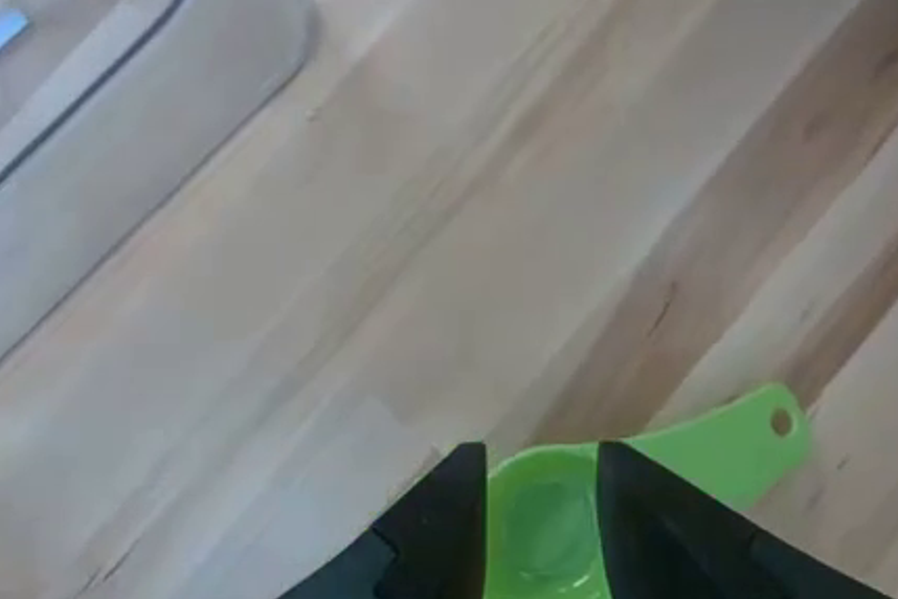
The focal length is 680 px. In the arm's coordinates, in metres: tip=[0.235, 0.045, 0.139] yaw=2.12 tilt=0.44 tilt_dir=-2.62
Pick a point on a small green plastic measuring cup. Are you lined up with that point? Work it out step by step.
Small green plastic measuring cup: at (735, 449)
Going straight down, the gripper lands at: (514, 447)
Error right in the image ≈ 0.078 m
Error up in the image ≈ -0.001 m
Image right, in the arm's axes = (cos(yaw), sin(yaw)) = (cos(2.12), sin(2.12)) = (-0.522, 0.853)
Image up, in the arm's axes = (-sin(yaw), cos(yaw)) = (-0.853, -0.522)
Move = error right * image right + error up * image up = 0.078 * (-0.522, 0.853) + (-0.001) * (-0.853, -0.522) = (-0.040, 0.067) m
New position = tip + move = (0.235, 0.045) + (-0.040, 0.067) = (0.195, 0.112) m
Length of the move = sqrt((-0.040)^2 + 0.067^2) = 0.078 m
Lined up (within 0.02 m)? 0.078 >= 0.02, so no
